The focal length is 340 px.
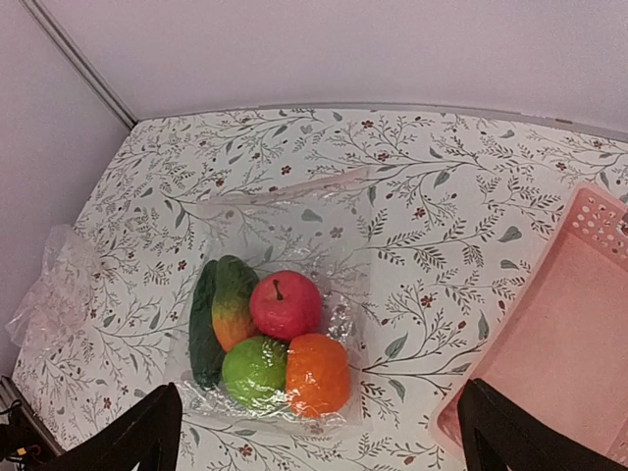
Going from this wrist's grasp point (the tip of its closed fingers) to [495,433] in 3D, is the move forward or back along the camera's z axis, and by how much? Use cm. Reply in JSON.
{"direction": "back", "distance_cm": 2.4}

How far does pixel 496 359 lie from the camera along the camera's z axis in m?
0.29

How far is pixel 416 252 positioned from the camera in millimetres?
379

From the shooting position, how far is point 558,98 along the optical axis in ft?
1.28

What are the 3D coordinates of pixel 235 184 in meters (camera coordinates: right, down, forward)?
(-0.128, -0.078, 0.520)

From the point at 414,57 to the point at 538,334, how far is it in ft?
1.32

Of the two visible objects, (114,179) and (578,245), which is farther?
(114,179)

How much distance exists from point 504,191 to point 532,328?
0.580ft

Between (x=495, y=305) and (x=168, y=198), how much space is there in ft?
1.75

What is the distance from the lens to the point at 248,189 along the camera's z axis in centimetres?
50.5

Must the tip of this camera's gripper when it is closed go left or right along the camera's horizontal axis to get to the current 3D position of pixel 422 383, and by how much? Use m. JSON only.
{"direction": "right", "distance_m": 0.108}

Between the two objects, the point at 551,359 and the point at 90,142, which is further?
the point at 90,142

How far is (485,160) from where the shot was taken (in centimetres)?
41.1

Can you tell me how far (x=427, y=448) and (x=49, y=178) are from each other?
0.86 m

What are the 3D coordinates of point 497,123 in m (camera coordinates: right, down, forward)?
(0.275, -0.167, 0.434)

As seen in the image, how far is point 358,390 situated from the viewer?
0.32 metres

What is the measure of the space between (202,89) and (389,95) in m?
0.38

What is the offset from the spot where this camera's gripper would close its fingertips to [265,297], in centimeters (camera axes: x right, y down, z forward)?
(-5.2, 1.2, 24.0)

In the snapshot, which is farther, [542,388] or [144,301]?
[144,301]

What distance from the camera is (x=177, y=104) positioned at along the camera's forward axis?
68.6cm

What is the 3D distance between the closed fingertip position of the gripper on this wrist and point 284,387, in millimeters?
216

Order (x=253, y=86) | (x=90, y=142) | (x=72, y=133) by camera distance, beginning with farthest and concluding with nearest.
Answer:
(x=90, y=142) → (x=72, y=133) → (x=253, y=86)

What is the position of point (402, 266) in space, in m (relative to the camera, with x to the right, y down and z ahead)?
(0.101, 0.037, 0.376)

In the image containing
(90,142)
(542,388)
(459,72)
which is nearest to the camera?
(542,388)

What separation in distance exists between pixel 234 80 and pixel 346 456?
625 mm

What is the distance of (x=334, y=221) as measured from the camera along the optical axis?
1.418 feet

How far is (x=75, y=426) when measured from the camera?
0.39 metres
